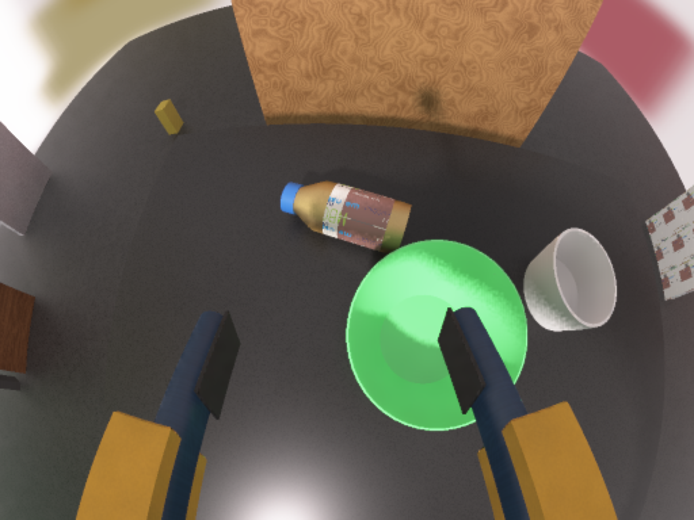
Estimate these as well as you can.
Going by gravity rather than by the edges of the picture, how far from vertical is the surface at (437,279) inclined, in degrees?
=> 34°
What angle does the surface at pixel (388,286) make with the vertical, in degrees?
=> 30°
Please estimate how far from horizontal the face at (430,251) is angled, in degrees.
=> 77°
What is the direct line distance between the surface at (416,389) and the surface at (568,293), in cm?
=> 21.2 centimeters
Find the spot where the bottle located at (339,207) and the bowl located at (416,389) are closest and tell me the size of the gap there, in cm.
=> 1.5 centimeters
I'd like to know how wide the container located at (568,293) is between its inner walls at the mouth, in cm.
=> 9.5 centimeters
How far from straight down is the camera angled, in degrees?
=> 21°
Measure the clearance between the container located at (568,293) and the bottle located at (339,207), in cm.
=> 14.0 centimeters
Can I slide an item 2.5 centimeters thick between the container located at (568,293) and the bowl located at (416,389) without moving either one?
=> Yes
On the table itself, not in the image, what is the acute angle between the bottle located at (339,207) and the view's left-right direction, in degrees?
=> 19°
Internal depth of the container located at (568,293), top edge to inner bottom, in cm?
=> 5.7 centimeters
